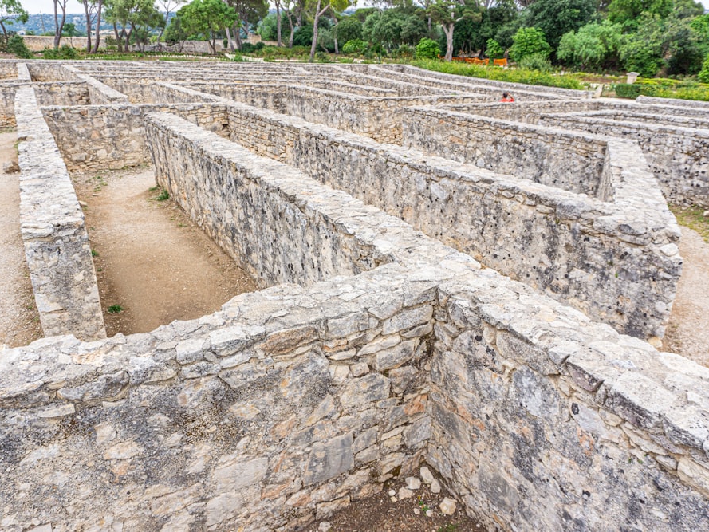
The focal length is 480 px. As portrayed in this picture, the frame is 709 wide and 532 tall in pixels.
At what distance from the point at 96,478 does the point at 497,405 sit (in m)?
2.26

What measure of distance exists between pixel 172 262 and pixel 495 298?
5493 millimetres

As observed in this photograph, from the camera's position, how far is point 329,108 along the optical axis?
1426 cm

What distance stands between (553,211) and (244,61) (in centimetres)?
3617

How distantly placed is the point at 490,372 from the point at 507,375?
0.14 m

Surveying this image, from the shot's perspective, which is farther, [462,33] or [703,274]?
[462,33]

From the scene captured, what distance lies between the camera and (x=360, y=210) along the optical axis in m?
4.58

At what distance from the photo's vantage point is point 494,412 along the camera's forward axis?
2.94 metres

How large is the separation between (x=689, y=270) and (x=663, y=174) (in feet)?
11.8

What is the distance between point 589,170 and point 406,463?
659cm

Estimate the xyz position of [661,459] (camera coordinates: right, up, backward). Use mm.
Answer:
(1316, -828, -2120)

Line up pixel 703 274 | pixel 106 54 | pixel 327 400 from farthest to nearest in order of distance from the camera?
1. pixel 106 54
2. pixel 703 274
3. pixel 327 400

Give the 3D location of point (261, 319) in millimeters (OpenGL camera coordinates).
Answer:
(-543, -313, -2823)

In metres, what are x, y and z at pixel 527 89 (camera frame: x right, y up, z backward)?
(6.40, 6.53, -18.15)

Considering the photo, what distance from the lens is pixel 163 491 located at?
8.81 feet

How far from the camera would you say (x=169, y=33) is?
213ft

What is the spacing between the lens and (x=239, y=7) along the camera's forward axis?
62.7 meters

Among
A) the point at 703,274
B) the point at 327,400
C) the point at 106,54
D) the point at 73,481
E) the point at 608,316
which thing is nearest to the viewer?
the point at 73,481

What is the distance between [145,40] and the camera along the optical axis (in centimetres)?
6124

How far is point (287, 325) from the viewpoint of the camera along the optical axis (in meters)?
2.79

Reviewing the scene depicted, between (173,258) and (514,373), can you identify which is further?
(173,258)

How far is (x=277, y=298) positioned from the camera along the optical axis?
3.09 m
